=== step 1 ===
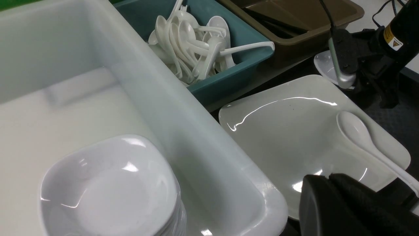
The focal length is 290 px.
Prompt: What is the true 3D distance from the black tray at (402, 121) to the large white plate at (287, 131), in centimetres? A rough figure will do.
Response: 21 centimetres

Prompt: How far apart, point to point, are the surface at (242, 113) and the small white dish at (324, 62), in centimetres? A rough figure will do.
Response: 22 centimetres

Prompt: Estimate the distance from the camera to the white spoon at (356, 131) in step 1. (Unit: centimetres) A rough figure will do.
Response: 49 centimetres

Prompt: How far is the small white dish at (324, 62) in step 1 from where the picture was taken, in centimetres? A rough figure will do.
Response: 60 centimetres

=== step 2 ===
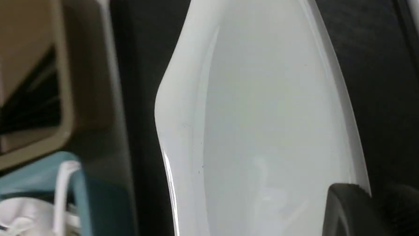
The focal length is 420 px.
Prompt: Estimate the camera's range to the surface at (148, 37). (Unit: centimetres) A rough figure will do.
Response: 49 centimetres

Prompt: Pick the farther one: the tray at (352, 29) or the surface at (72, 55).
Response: The surface at (72, 55)

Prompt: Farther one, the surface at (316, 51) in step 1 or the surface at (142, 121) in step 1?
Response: The surface at (316, 51) in step 1

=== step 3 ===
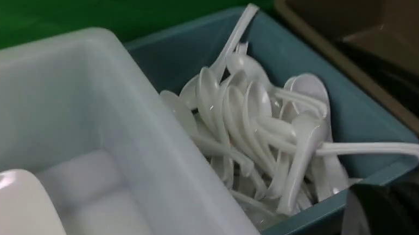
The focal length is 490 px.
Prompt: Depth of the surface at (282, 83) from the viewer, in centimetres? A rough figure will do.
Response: 60 centimetres

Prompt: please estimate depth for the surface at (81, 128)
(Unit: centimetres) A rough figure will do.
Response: 55 centimetres

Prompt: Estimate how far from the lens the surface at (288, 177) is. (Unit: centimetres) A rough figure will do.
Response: 46 centimetres

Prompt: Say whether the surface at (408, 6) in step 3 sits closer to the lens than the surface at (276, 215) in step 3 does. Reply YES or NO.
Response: NO

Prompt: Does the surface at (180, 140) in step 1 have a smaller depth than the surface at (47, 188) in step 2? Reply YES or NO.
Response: YES

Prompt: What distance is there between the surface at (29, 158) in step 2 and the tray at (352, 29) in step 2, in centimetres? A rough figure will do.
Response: 34 centimetres

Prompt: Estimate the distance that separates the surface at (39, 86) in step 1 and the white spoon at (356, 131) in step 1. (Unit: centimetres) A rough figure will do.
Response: 58 centimetres

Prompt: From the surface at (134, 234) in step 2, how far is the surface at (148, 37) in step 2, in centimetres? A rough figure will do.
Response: 22 centimetres

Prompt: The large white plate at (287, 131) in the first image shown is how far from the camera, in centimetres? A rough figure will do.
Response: 51 centimetres

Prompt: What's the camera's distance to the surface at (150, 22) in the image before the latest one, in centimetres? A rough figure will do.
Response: 49 centimetres

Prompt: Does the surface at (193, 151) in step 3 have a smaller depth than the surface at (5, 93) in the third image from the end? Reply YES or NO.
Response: YES

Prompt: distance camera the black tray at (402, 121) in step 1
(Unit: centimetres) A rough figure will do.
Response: 52 centimetres

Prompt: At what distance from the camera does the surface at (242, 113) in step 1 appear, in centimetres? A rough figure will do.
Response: 52 centimetres

